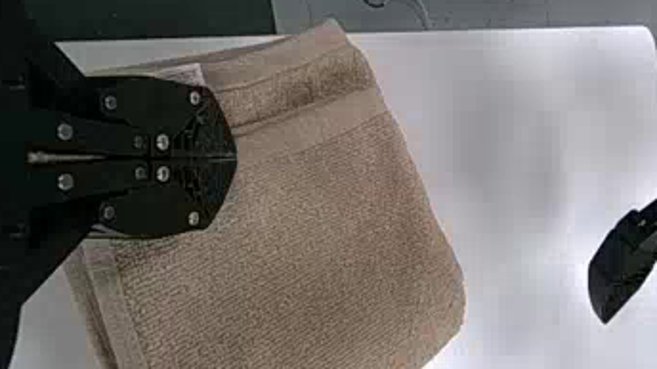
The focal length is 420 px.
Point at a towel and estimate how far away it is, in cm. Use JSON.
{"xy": [304, 295], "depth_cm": 22.7}
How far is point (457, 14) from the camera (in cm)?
151.0
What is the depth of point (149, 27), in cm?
61.8
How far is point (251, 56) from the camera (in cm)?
21.5
